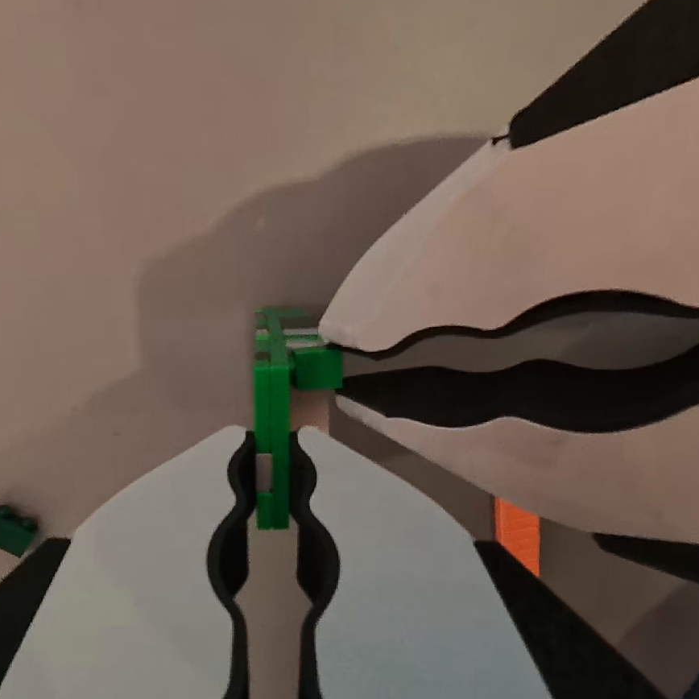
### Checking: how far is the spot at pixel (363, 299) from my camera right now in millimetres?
About 121 millimeters.

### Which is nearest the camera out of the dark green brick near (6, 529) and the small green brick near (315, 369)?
The small green brick.

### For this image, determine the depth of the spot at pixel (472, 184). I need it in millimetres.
About 100 millimeters.

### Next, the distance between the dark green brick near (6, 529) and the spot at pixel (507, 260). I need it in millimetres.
About 175 millimeters.

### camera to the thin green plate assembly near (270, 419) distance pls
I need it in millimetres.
About 119 millimeters.

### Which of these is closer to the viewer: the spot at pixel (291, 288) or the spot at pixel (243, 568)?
The spot at pixel (243, 568).

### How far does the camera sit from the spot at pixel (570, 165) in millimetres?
About 92 millimeters.

